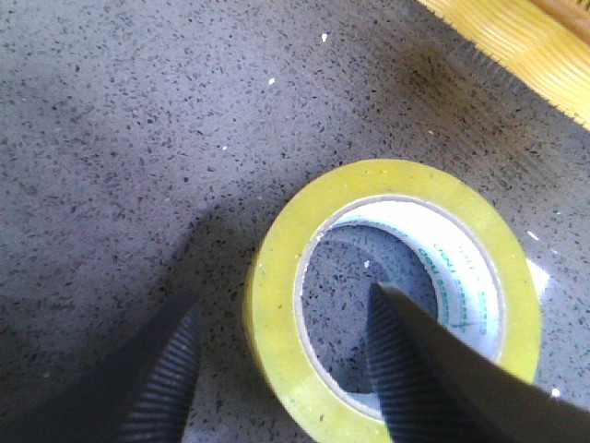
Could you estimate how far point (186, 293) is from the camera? 0.114 m
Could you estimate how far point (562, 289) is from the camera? 0.246 m
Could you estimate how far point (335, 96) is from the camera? 0.252 m
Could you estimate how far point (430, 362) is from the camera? 0.081 m
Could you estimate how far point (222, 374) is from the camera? 0.211 m
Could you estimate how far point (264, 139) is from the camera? 0.240 m
